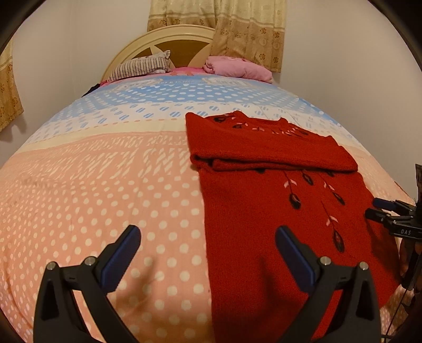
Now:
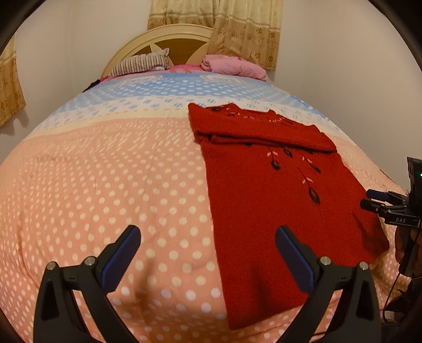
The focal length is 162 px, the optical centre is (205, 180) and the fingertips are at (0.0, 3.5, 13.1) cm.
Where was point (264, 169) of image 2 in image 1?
[280, 208]
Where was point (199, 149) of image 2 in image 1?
[196, 179]
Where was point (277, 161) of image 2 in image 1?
[296, 193]
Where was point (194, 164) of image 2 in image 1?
[189, 204]
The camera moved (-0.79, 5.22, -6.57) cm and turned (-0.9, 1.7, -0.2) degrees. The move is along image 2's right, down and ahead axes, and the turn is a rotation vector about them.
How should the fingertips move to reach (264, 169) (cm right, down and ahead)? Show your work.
Match in image 1: (280, 208)
Lens distortion: too large to triangulate
Depth by eye: about 25.4 cm
Right of the camera: about 9.6 cm
Down from the camera: about -1.8 cm
Offset = (right, down, depth) - fingertips = (9.6, -1.8, 25.4) - (0.0, 3.5, 13.1) = (9.6, -5.3, 12.3) cm
Would closing now pinch that exact spot? no
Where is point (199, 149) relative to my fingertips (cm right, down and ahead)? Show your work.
Match in image 1: (196, 179)
Lens distortion: small
Without the rotation = (196, 179) rotated by (0.9, -1.7, 0.2) degrees = (191, 176)
Disparity in y = 176 - 149 = 27 px
Pixels from centre = 176 - 180 = -4 px
Depth = (focal length * move down - pixels from centre * move ahead) / disparity = (162 * 5.22 - (-4) * (-6.57)) / 27 = (845.64 - 26.28) / 27 = 819.36 / 27 = 30.3 cm
Right of the camera: about -1.3 cm
Down from the camera: about -5.8 cm
Offset = (right, down, depth) - fingertips = (-1.3, -5.8, 30.3) - (0.0, 3.5, 13.1) = (-1.3, -9.3, 17.2) cm
Would closing now pinch that exact spot? no
